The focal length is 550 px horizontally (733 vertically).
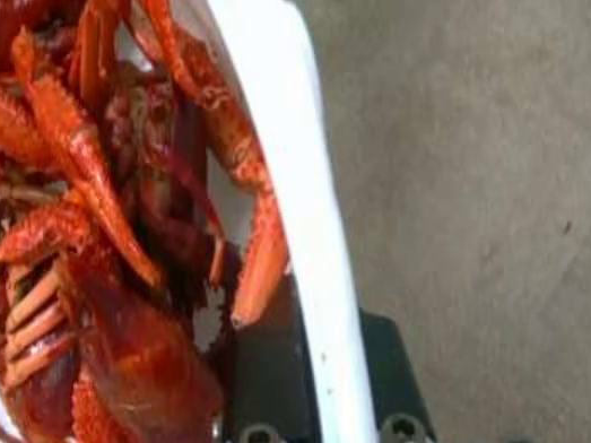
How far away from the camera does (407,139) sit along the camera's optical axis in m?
0.702

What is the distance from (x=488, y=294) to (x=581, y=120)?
0.180 m

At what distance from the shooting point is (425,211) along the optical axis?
27.71 inches

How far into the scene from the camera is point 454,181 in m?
0.691

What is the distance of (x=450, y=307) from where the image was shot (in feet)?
2.313

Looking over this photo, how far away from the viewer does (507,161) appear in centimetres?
67.4

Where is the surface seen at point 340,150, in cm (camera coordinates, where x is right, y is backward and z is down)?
(5.7, -72.5, -6.7)

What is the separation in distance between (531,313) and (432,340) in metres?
0.118

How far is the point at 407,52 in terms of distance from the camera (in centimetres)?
69.3

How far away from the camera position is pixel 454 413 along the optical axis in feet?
2.336

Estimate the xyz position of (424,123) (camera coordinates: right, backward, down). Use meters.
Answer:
(0.156, -0.695, -0.088)

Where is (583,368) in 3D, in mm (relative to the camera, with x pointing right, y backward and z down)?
(340, -671, 132)

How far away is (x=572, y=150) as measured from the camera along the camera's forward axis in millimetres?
656

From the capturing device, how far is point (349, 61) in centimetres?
71.1

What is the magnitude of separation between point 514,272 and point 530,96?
155mm
